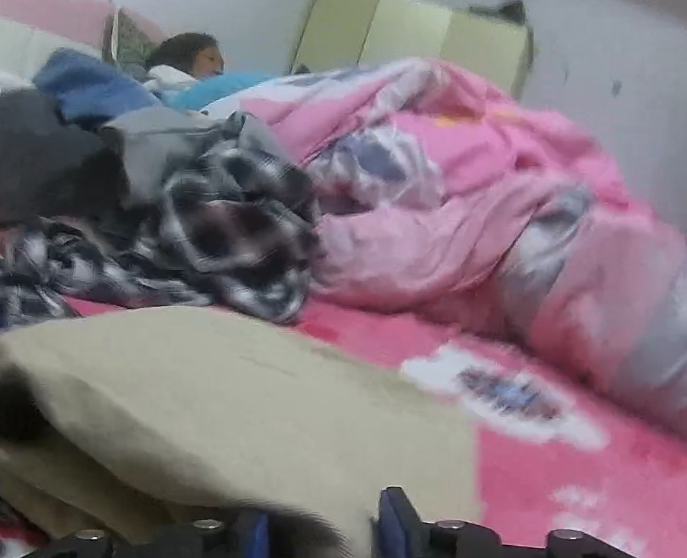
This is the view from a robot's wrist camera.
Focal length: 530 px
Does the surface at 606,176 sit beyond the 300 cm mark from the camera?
No.
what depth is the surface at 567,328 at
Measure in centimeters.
72.9 cm.
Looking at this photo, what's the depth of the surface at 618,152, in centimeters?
244.8 cm.
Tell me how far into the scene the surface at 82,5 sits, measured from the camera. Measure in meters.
1.283 m.
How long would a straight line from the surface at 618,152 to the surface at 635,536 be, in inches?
102.2 in.
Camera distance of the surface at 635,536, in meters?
0.301 m.
